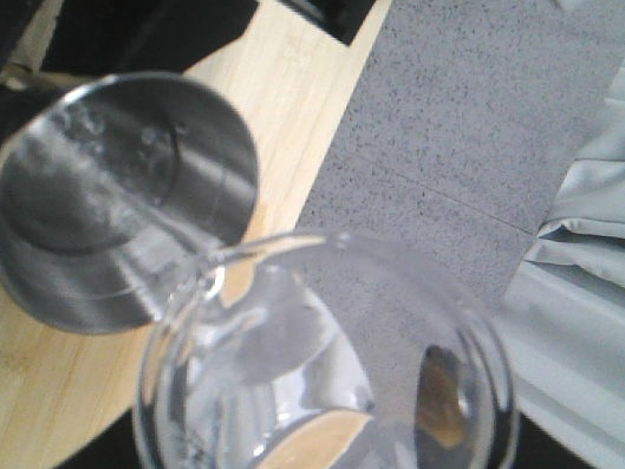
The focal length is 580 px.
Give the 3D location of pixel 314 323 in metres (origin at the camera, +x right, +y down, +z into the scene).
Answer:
(0.000, 0.018, 0.119)

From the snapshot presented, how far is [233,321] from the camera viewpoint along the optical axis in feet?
0.368

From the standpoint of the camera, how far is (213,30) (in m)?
0.141

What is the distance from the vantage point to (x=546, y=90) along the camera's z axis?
0.480 metres

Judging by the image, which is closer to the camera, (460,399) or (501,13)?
(460,399)

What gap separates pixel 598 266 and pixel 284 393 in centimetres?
49.7

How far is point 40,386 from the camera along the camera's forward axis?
26.0 centimetres

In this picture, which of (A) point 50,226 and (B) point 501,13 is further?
(B) point 501,13

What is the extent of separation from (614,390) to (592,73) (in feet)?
0.953

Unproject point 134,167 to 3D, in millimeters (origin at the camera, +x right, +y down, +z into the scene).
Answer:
(-32, -12, 104)

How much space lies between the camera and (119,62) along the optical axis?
0.477 ft

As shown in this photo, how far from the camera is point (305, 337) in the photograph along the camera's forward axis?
0.381 ft

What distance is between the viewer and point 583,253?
54.1cm

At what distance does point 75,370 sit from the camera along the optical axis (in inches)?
10.57

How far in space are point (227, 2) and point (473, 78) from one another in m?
0.310

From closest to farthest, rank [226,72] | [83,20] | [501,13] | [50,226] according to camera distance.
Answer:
[50,226] < [83,20] < [226,72] < [501,13]

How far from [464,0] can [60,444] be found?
34.4cm

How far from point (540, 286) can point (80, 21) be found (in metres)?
0.508

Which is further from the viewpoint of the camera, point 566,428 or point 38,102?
point 566,428

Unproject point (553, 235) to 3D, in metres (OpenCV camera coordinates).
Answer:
(0.239, 0.001, 0.571)

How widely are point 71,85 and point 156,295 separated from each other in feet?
0.137

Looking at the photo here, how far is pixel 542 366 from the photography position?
0.578 metres

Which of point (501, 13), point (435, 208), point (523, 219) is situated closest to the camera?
point (501, 13)
